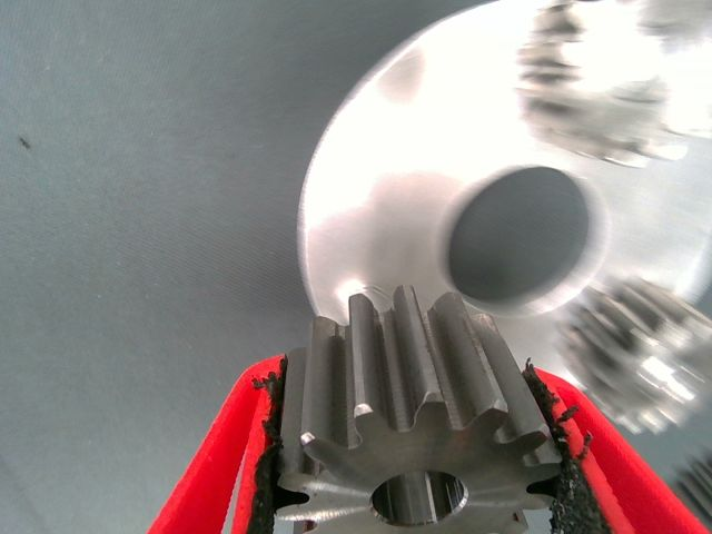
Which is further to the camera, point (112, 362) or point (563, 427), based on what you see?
point (112, 362)

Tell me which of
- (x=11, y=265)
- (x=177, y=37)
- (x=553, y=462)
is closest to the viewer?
(x=553, y=462)

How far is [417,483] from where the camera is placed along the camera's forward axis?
0.260 ft

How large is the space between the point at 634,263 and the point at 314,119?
0.384 feet

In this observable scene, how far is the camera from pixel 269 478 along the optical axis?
6.9cm

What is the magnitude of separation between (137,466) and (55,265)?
9.7 cm

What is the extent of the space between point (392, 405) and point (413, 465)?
0.011 metres

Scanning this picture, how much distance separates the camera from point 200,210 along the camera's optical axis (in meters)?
0.133

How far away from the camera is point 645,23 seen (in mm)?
96

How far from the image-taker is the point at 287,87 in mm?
119

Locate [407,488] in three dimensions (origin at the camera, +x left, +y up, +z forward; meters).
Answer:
(-0.008, -0.040, 0.079)

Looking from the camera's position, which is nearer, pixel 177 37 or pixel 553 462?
pixel 553 462

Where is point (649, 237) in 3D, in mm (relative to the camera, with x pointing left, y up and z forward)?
(-96, 12, 144)

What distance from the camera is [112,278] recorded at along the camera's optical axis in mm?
142

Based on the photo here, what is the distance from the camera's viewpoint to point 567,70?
107 mm

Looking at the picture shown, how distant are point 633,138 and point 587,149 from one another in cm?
1.2

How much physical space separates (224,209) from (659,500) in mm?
123

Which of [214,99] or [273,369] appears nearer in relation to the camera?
[273,369]

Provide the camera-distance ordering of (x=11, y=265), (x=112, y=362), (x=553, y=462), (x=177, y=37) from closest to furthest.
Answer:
1. (x=553, y=462)
2. (x=177, y=37)
3. (x=11, y=265)
4. (x=112, y=362)

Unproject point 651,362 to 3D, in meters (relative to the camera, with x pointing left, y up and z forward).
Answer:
(-0.089, -0.028, 0.133)

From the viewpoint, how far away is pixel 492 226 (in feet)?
0.466

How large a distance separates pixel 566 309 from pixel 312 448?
0.121 m

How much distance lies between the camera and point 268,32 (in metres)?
0.113
